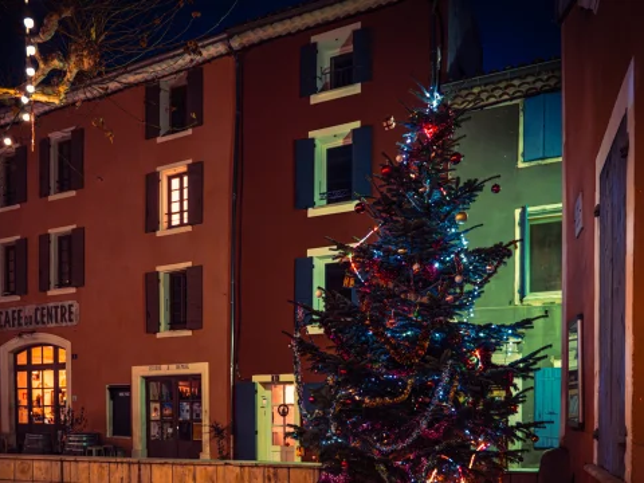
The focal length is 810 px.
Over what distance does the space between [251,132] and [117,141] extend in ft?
13.5

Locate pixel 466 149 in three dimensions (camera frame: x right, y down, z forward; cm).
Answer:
(235, -150, 1342)

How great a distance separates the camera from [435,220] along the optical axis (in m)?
7.10

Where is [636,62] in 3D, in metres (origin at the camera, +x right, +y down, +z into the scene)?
(1.70, -0.97, 4.48)

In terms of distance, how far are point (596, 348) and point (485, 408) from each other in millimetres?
1092

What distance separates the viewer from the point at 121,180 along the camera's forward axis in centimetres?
1917

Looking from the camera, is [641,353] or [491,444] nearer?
[641,353]

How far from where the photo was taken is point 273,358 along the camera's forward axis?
16.3m

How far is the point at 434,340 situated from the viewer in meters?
6.98

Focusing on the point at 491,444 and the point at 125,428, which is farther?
the point at 125,428

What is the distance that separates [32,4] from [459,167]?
7.17 metres

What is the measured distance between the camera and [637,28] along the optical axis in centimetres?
448

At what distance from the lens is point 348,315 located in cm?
707

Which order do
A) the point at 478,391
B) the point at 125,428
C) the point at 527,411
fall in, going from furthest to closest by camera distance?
the point at 125,428
the point at 527,411
the point at 478,391

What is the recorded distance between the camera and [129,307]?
18716mm

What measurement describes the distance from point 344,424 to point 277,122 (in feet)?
35.3

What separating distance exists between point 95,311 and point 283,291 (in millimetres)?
5561

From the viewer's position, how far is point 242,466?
31.2 feet

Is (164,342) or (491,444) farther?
(164,342)

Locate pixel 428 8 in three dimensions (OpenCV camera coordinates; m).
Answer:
(1.94, -4.25, 14.96)

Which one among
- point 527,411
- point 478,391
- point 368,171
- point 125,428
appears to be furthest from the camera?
point 125,428

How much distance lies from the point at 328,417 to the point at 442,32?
977 centimetres

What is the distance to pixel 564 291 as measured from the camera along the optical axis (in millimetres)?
9195
